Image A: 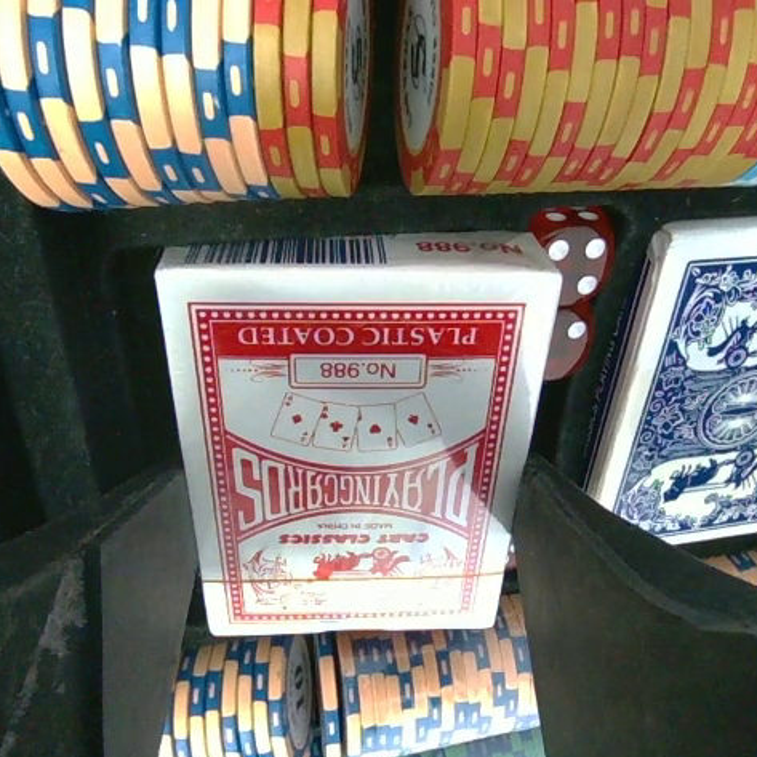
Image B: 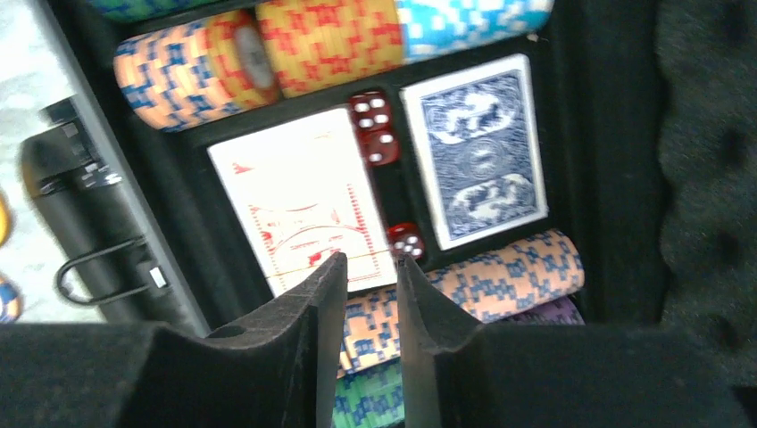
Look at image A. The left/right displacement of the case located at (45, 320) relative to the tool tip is 43 mm to the left.
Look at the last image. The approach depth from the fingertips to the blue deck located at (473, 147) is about 74 mm.
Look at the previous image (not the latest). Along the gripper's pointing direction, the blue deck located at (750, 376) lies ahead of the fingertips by 21 mm.
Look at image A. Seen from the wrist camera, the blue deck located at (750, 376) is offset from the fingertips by 90 mm to the right.
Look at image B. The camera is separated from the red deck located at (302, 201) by 189 mm.
